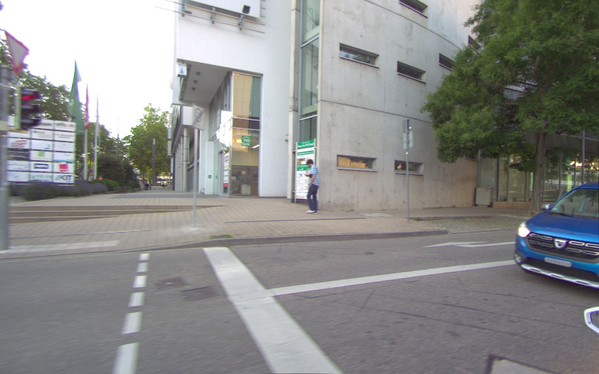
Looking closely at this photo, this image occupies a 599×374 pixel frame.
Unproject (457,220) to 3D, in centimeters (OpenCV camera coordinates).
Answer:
(625, 122, 1232)

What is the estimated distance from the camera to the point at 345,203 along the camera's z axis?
12.6 meters

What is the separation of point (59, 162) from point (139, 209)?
7.83 metres

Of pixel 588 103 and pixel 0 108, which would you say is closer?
pixel 0 108

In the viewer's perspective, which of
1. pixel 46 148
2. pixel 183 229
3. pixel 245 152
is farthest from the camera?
pixel 245 152

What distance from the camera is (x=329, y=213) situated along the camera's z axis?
11.5m

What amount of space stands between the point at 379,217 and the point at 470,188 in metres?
10.4

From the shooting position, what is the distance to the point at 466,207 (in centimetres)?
1700

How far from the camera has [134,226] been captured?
864 centimetres

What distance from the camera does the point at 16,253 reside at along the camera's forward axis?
577 centimetres

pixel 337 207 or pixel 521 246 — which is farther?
pixel 337 207

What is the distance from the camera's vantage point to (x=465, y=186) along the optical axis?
712 inches

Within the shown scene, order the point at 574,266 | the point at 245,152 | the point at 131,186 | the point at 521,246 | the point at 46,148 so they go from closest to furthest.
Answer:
the point at 574,266
the point at 521,246
the point at 46,148
the point at 245,152
the point at 131,186

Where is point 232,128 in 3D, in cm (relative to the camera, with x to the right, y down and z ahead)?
(-378, -320, 1682)

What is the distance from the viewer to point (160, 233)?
25.2ft

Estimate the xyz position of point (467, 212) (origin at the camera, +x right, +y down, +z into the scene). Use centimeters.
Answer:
(772, 103, 1435)

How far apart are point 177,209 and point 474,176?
17.4 meters

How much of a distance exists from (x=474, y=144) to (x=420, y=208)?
362 centimetres

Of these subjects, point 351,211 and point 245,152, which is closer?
point 351,211

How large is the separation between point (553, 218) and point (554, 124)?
273 inches

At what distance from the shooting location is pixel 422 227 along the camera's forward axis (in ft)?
32.5

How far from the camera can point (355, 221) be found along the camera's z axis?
10.3 m

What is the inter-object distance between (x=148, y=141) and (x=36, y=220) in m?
73.0
